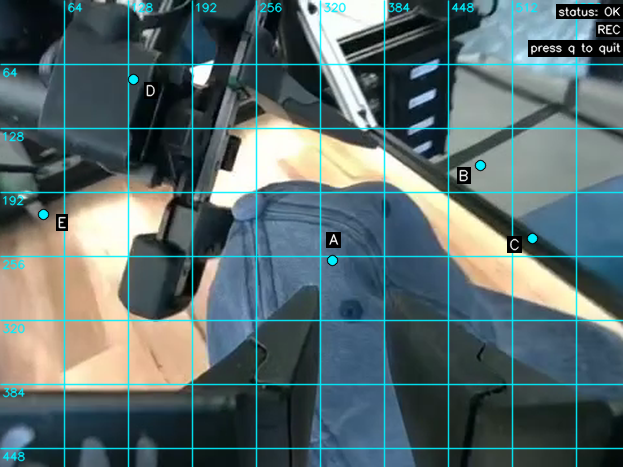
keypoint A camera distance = 17.2 cm
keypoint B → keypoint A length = 161.1 cm
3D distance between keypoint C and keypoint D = 28.4 cm
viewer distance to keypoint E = 40.5 cm
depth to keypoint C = 31.0 cm
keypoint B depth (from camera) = 161.9 cm
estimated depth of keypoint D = 16.1 cm
